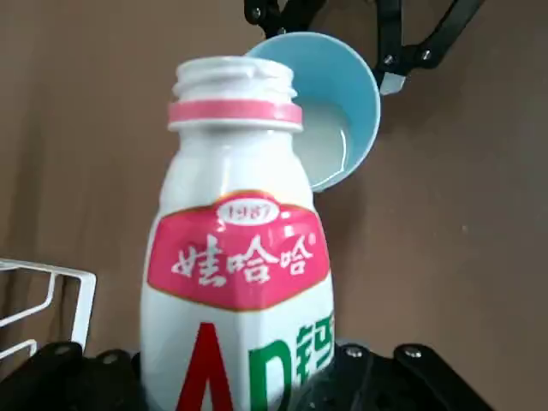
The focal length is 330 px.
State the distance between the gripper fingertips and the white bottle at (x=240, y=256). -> About 0.084 m from the white bottle at (x=240, y=256).
